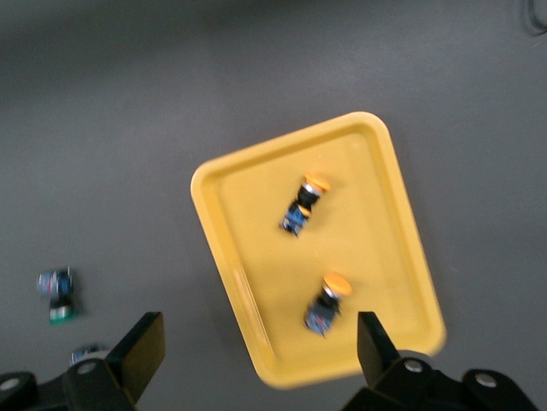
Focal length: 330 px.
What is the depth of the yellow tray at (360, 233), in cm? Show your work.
True size ≈ 33.3 cm
Edge pixels: (282, 136), (352, 373)
Size in pixels = √((352 - 282)² + (373 - 136)²) = 247 px
Depth = focal length · true size / size in pixels = 330 · 33.3 / 247 = 44.5 cm
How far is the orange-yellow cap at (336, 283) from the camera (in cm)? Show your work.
True size ≈ 4.0 cm
Edge pixels: (327, 274), (348, 295)
Size in pixels = √((348 - 327)² + (295 - 274)²) = 30 px
Depth = focal length · true size / size in pixels = 330 · 4.0 / 30 = 44.0 cm
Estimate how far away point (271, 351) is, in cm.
49.0
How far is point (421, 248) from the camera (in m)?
0.424
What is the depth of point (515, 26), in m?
0.392
